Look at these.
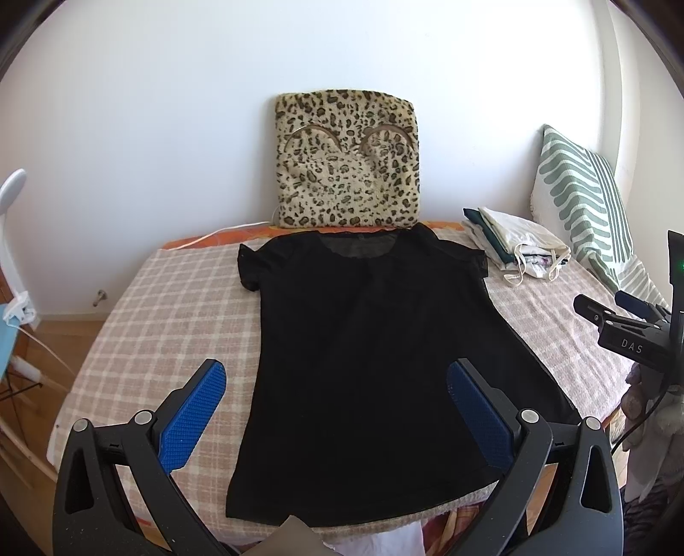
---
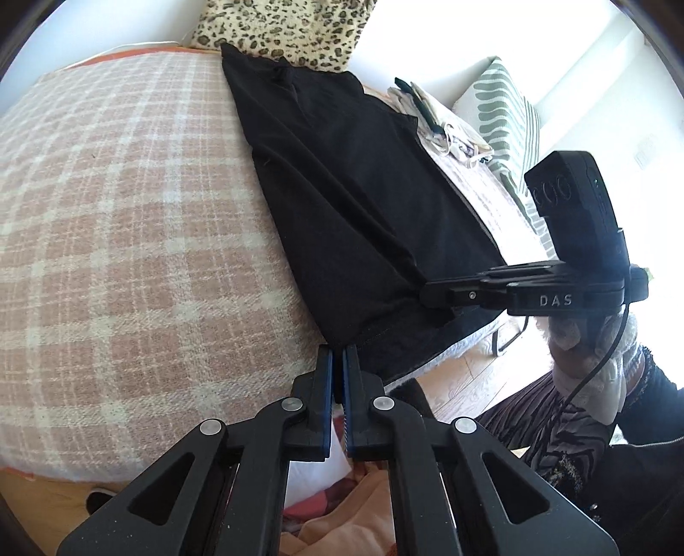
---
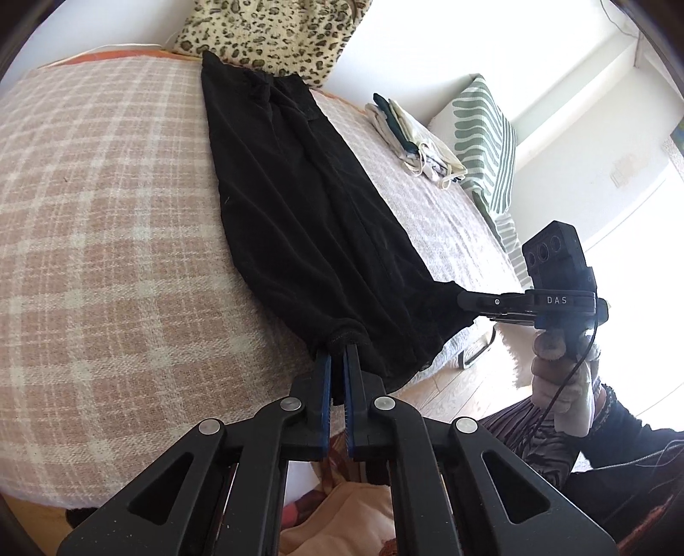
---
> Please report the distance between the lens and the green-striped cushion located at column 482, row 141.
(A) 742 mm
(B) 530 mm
A
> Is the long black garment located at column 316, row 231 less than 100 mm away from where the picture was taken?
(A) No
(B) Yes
A
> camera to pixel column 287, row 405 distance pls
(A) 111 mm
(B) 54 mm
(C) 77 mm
C
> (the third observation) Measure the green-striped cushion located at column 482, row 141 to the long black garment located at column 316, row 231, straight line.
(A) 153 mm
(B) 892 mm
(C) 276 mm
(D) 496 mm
B
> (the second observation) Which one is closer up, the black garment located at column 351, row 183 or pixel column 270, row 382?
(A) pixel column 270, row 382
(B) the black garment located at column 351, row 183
A
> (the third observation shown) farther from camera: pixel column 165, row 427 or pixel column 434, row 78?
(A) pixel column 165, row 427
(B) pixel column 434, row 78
B
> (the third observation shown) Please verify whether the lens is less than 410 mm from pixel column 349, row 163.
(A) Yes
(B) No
A
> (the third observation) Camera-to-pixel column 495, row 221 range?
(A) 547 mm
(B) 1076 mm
B
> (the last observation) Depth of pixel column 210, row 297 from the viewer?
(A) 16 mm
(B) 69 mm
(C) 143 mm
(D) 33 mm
C
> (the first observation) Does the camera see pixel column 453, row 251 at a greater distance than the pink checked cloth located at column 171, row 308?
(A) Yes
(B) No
A
